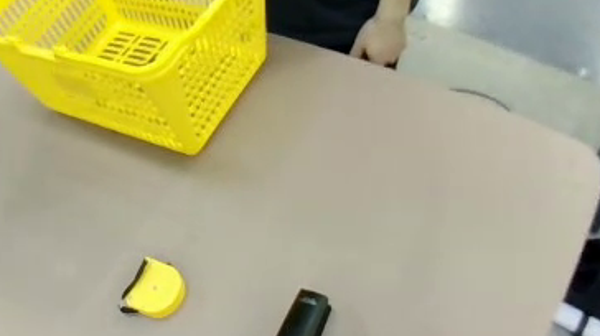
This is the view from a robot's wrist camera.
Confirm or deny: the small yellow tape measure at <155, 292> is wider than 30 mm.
yes
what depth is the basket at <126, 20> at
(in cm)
about 89.0 cm
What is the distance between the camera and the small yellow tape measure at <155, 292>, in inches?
about 24.6 in
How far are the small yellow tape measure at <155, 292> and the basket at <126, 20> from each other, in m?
about 0.486 m
